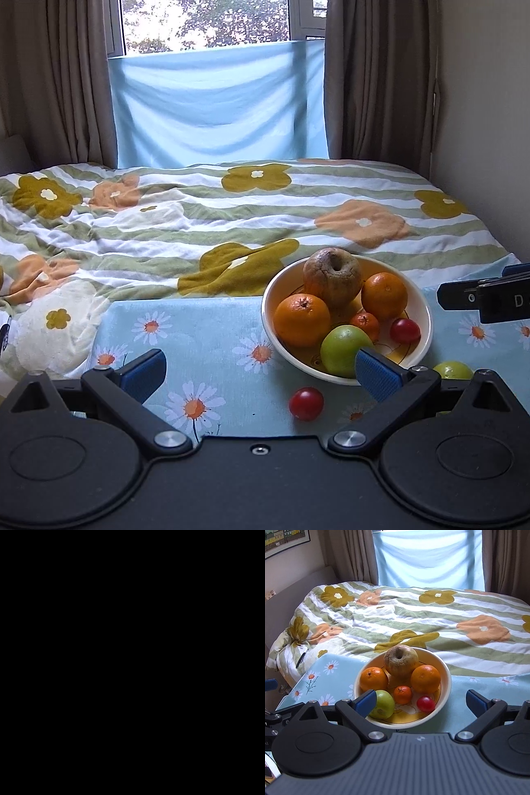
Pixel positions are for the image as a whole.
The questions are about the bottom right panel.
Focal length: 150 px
- the brown wrinkly fruit at (401, 660) width across (millimetres): 68
- the small tangerine at (402, 694)–the green apple at (382, 704) distance (millimetres): 44
- camera-nearest of the green apple at (382, 704) and the brown wrinkly fruit at (401, 660): green apple
- camera proximity the bowl at (446, 670) vs the red fruit at (425, 703): red fruit
- measured depth of the small tangerine at (402, 694) (millimetres): 273
